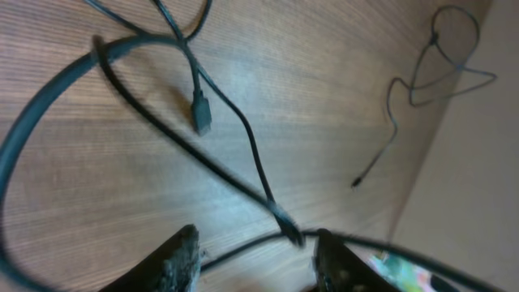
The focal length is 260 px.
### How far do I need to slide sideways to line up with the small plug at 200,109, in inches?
1.8 inches left or so.

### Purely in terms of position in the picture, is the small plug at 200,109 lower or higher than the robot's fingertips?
The small plug at 200,109 is higher in the picture.

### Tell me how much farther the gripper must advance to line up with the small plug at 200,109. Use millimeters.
131 millimeters along the approach axis.

